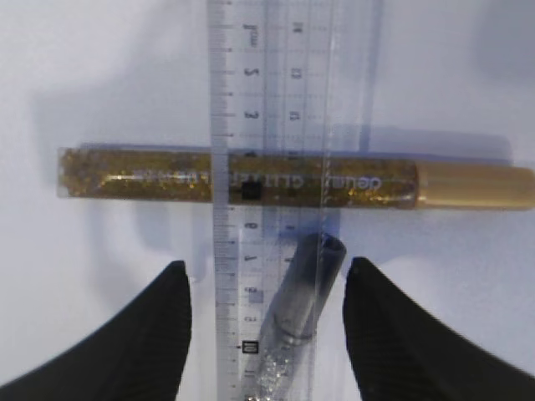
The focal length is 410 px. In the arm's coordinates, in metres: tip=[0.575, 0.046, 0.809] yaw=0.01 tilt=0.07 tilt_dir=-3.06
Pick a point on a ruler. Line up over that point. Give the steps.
Ruler: pixel (276, 125)
Where the gripper would land: (265, 271)
Error right in the image: about 0.002 m
Error up in the image: about 0.044 m
Image right, in the arm's axes = (cos(yaw), sin(yaw)) = (cos(0.01), sin(0.01)) = (1.000, 0.010)
Image up, in the arm's axes = (-sin(yaw), cos(yaw)) = (-0.010, 1.000)
Move = error right * image right + error up * image up = 0.002 * (1.000, 0.010) + 0.044 * (-0.010, 1.000) = (0.002, 0.044) m
Goal = tip + move = (0.575, 0.046) + (0.002, 0.044) = (0.577, 0.090) m
Distance to move = sqrt(0.002^2 + 0.044^2) = 0.044 m
Lined up to begin with (within 0.02 m)? 0.044 >= 0.02, so no
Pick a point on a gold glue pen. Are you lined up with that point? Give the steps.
Gold glue pen: pixel (252, 177)
Where the gripper would land: (265, 271)
Error right in the image: about -0.004 m
Error up in the image: about 0.031 m
Image right, in the arm's axes = (cos(yaw), sin(yaw)) = (cos(0.01), sin(0.01)) = (1.000, 0.010)
Image up, in the arm's axes = (-sin(yaw), cos(yaw)) = (-0.010, 1.000)
Move = error right * image right + error up * image up = -0.004 * (1.000, 0.010) + 0.031 * (-0.010, 1.000) = (-0.004, 0.031) m
Goal = tip + move = (0.575, 0.046) + (-0.004, 0.031) = (0.571, 0.077) m
Distance to move = sqrt((-0.004)^2 + 0.031^2) = 0.031 m
Lined up (within 0.02 m)? 0.031 >= 0.02, so no
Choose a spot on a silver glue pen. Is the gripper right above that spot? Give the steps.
Silver glue pen: pixel (297, 313)
Where the gripper would land: (265, 271)
Error right in the image: about 0.010 m
Error up in the image: about -0.013 m
Image right, in the arm's axes = (cos(yaw), sin(yaw)) = (cos(0.01), sin(0.01)) = (1.000, 0.010)
Image up, in the arm's axes = (-sin(yaw), cos(yaw)) = (-0.010, 1.000)
Move = error right * image right + error up * image up = 0.010 * (1.000, 0.010) + (-0.013) * (-0.010, 1.000) = (0.010, -0.013) m
Goal = tip + move = (0.575, 0.046) + (0.010, -0.013) = (0.585, 0.033) m
Distance to move = sqrt(0.010^2 + (-0.013)^2) = 0.016 m
Lined up (within 0.02 m)? 0.016 < 0.02, so yes
